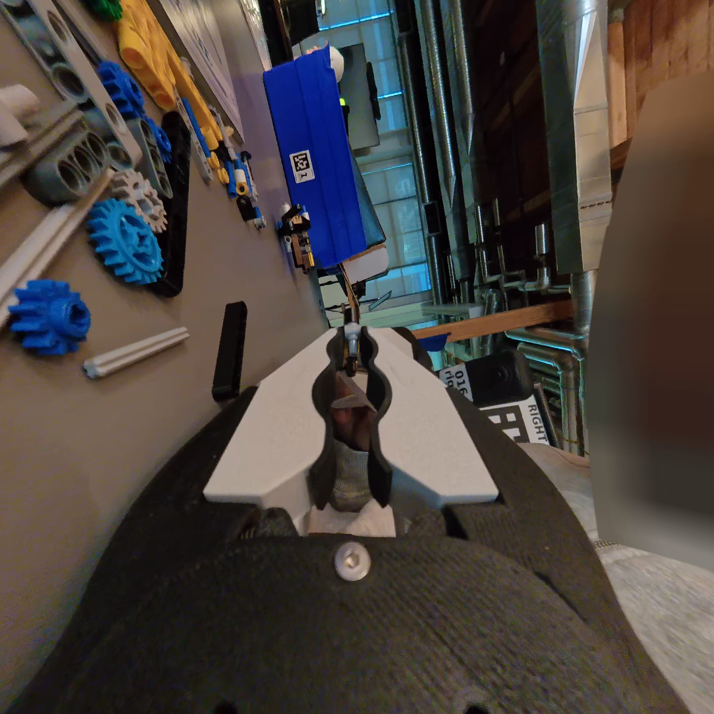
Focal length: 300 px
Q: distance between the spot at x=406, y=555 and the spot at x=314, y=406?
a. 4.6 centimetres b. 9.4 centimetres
a
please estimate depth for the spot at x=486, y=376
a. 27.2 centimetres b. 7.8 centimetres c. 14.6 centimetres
a
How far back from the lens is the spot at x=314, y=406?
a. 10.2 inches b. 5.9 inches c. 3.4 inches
c
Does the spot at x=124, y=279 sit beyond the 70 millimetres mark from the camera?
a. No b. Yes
b
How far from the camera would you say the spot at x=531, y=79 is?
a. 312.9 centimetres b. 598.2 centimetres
a
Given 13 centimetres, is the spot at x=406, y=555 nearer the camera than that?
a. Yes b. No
a
